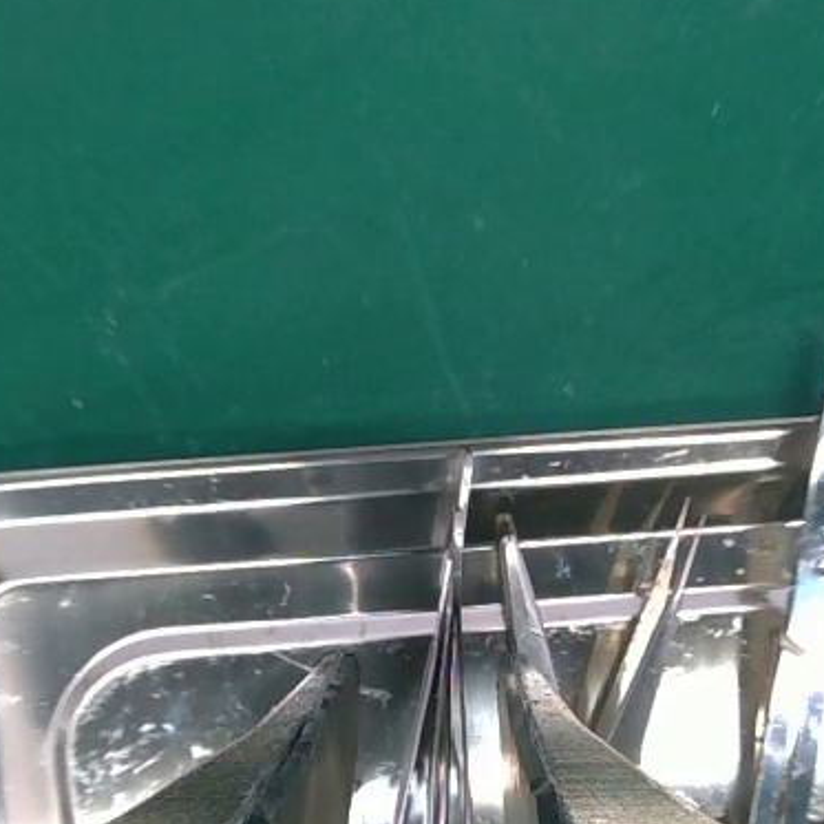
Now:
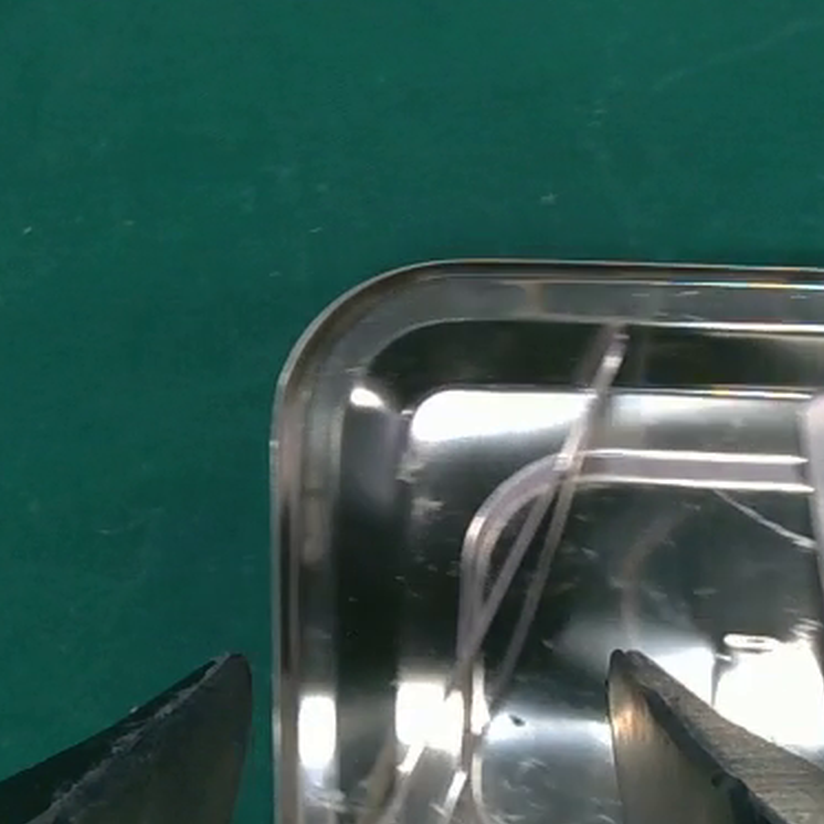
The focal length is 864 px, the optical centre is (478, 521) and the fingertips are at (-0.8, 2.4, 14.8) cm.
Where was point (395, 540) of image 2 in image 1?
out of view
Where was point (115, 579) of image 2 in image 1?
out of view
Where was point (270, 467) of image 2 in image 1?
out of view
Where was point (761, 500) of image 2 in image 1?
[316, 657]
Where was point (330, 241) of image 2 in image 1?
out of view
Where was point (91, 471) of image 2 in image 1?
out of view
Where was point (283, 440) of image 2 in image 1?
out of view
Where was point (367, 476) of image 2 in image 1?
out of view
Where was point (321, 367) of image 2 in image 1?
out of view
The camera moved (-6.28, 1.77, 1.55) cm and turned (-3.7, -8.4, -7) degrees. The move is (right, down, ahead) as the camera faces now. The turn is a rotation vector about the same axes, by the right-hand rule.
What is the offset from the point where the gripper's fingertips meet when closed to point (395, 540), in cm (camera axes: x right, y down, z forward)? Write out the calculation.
Same point in image 1: out of view, so can't triangulate
Depth by eye ≈ 17.5 cm
Right of the camera = (x - centre x) × depth / focal length = (395 - 478) × 17.5 / 864 = -1.7 cm
Down from the camera = (y - centre y) × depth / focal length = (540 - 521) × 17.5 / 864 = 0.4 cm
Offset = (right, down, depth) - fingertips = (-1.7, 0.4, 17.5) - (-0.8, 2.4, 14.8) = (-0.9, -2.0, 2.7) cm
Between the fingers? no
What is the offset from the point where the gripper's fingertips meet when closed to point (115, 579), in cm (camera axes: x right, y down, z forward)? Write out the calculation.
Same point in image 1: out of view, so can't triangulate
Depth by eye ≈ 18.3 cm
Right of the camera = (x - centre x) × depth / focal length = (115 - 478) × 18.3 / 864 = -7.7 cm
Down from the camera = (y - centre y) × depth / focal length = (579 - 521) × 18.3 / 864 = 1.2 cm
Offset = (right, down, depth) - fingertips = (-7.7, 1.2, 18.3) - (-0.8, 2.4, 14.8) = (-6.9, -1.2, 3.5) cm
Between the fingers? no
